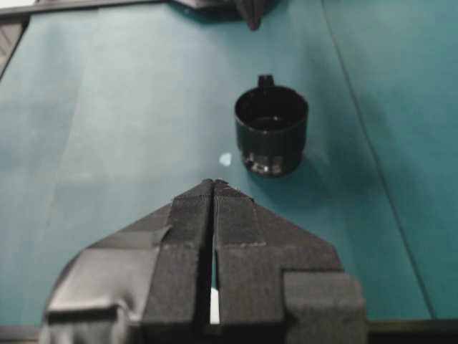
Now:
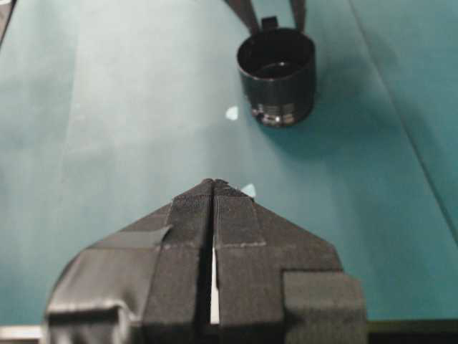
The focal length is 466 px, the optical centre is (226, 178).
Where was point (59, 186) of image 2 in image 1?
[48, 209]
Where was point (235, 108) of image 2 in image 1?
[229, 155]
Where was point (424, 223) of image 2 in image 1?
[396, 282]
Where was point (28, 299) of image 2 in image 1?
[3, 318]
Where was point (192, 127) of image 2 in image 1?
[184, 168]
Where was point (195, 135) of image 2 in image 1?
[187, 176]
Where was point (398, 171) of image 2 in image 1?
[376, 231]
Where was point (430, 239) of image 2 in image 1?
[401, 298]
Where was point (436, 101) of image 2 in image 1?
[415, 170]
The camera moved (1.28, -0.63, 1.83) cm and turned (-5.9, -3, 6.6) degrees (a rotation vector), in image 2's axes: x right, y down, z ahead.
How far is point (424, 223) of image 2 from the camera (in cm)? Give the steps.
Match in image 1: (396, 282)
Lens distortion: small
With the camera's turn undone = (396, 282) rotated by (5.9, 3, -6.6) degrees = (430, 213)
Parallax in y = 213 - 223 = -10 px
Pixels from centre = 213 - 178 = 35 px
Depth = (focal length * move down - pixels from centre * move ahead) / parallax = (466 * (-0.63) - 35 * 1.83) / (-10) = (-293.58 - 64.05) / (-10) = -357.63 / (-10) = 35.8 cm
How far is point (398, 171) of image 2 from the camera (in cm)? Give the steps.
Match in image 1: (376, 231)
Lens distortion: small
With the camera's turn undone = (376, 231) rotated by (5.9, 3, -6.6) degrees = (405, 164)
Parallax in x = 405 - 398 = 7 px, too small to triangulate
Depth ≈ 39.7 cm
